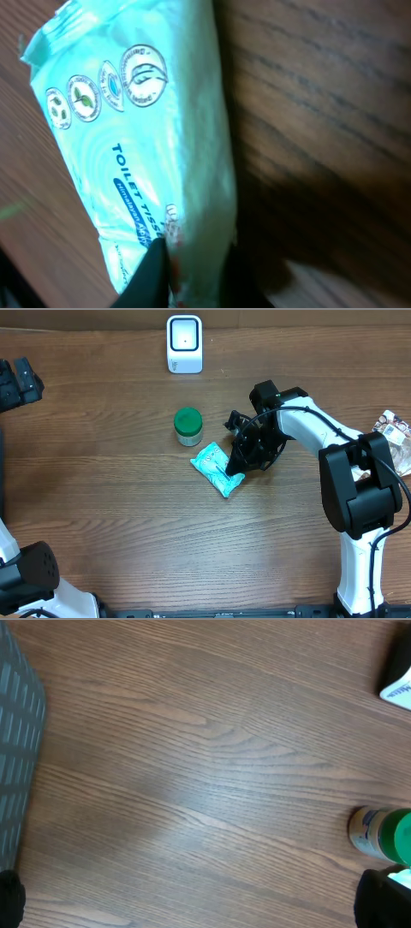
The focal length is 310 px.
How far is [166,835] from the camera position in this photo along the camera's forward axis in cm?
40.1

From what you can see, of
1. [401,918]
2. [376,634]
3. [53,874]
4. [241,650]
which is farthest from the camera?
[376,634]

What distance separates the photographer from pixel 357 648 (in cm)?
46.3

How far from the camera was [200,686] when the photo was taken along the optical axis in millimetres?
420

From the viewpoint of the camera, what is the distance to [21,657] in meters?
0.255

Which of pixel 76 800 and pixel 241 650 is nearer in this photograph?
pixel 76 800

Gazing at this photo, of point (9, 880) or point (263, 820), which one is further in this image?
point (263, 820)

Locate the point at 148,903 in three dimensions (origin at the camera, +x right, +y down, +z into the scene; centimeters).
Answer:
(-7.4, 16.9, 39.3)

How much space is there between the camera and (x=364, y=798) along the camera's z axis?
454mm

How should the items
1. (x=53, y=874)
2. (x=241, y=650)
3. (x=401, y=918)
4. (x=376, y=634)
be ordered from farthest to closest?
(x=376, y=634) > (x=241, y=650) > (x=53, y=874) > (x=401, y=918)

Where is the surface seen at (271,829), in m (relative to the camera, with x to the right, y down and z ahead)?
(0.088, 0.075, 0.427)

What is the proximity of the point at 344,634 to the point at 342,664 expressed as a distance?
4.3cm

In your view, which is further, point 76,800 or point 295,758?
point 295,758

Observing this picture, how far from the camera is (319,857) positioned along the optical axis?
438 millimetres

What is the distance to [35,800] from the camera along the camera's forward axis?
374 millimetres

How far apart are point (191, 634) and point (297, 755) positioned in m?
0.219

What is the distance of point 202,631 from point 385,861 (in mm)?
408

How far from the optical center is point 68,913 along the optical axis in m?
0.375

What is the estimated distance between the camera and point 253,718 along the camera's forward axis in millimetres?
431

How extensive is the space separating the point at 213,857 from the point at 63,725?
263 millimetres

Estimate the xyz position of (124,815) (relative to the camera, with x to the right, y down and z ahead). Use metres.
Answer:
(-0.105, 0.054, 0.393)

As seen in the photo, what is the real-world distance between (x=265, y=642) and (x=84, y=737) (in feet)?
0.914

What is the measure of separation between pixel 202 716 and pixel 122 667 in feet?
0.409
